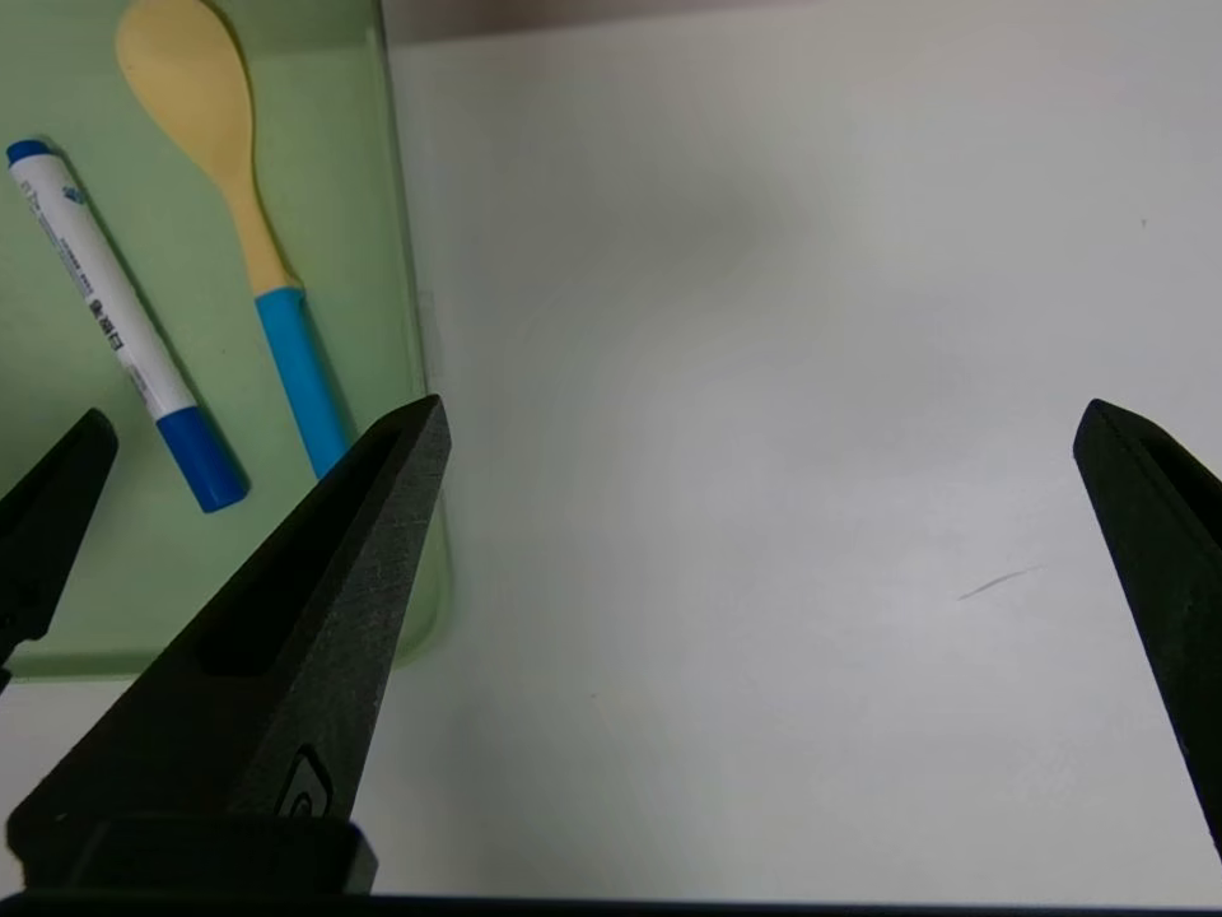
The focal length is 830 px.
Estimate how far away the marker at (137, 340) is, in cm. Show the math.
Physical size ≈ 14.6 cm
Opposite edges: (23, 140), (231, 505)
Apparent size = √((231 - 23)² + (505 - 140)²) = 420 px
Distance from the camera = focal length × physical size / apparent size = 830 × 14.6 / 420 = 28.9 cm
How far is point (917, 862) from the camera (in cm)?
31.8
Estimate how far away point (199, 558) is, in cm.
32.4
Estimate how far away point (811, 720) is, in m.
0.313
